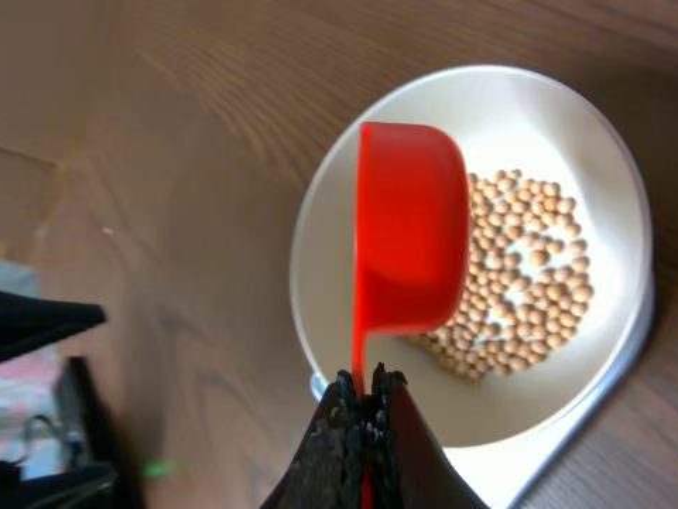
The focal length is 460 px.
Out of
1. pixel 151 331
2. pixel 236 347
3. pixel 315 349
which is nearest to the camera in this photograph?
pixel 315 349

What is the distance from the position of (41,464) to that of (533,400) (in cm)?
64.8

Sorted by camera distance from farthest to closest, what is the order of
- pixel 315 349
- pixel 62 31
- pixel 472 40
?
pixel 62 31 → pixel 472 40 → pixel 315 349

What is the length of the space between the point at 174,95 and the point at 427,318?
1.985ft

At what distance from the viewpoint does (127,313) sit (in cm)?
58.5

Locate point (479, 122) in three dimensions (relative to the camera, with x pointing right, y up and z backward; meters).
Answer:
(0.071, 0.066, -0.227)

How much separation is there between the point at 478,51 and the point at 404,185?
0.265m

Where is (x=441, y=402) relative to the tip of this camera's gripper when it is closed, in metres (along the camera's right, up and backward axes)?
(0.047, -0.038, -0.127)

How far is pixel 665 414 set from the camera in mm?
214

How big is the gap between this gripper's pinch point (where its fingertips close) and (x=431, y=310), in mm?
30

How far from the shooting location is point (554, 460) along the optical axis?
0.793 feet

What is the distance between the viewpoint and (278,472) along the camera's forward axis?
369mm

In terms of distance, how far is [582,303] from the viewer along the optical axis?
0.208 meters

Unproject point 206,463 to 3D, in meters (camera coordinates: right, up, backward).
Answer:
(-0.122, -0.194, -0.430)

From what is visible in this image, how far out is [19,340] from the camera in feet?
0.918

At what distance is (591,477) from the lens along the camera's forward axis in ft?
0.753

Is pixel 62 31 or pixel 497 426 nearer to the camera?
pixel 497 426

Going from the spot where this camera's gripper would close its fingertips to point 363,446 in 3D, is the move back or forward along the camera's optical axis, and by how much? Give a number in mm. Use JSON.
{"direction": "back", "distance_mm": 23}

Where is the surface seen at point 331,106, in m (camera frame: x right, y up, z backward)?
(-0.006, 0.132, -0.409)

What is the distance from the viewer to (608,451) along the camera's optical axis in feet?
0.745

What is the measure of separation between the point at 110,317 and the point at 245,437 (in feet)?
1.031

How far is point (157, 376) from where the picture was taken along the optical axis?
20.14 inches

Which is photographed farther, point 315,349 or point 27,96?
point 27,96

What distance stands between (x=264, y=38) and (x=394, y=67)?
200mm

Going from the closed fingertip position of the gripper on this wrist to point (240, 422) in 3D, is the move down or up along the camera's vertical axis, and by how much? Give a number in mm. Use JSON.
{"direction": "down", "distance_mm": 114}

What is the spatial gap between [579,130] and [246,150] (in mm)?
365

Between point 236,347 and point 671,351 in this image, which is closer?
point 671,351
